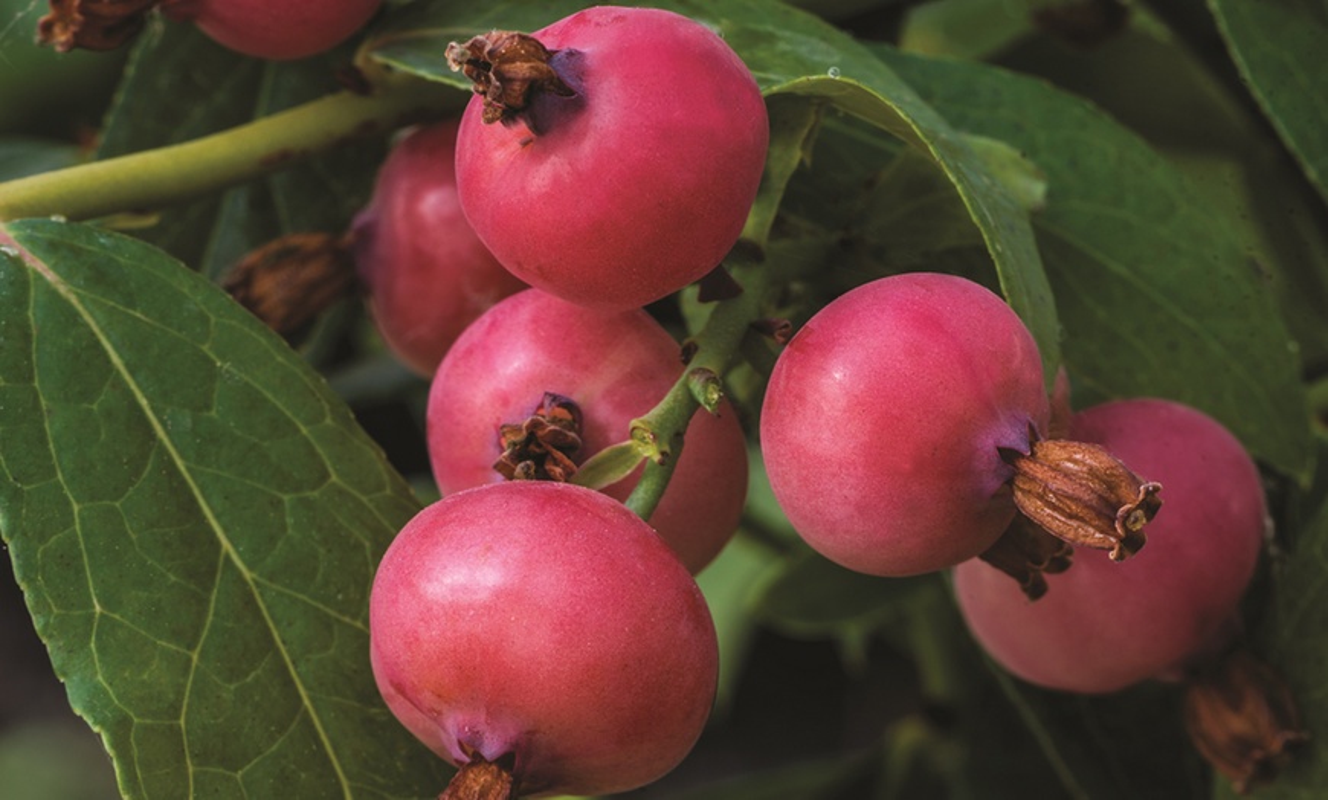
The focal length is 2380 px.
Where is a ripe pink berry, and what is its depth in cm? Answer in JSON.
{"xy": [602, 399], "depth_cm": 9.7}
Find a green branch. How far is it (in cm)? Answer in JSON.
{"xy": [725, 312], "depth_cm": 9.8}
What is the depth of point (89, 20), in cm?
10.9
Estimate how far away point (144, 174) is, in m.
0.11
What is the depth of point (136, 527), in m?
0.10
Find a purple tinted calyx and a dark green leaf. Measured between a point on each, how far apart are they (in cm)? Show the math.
Purple tinted calyx: pixel (507, 74), depth ≈ 8.8 cm
Dark green leaf: pixel (1137, 263), depth ≈ 11.9 cm
Offset in the image plane ≈ 3.0 cm
Depth offset = 11.9 - 8.8 = 3.1 cm
Distance = sqrt(offset in the image plane^2 + depth offset^2) = sqrt(3.0^2 + 3.1^2) = 4.3 cm
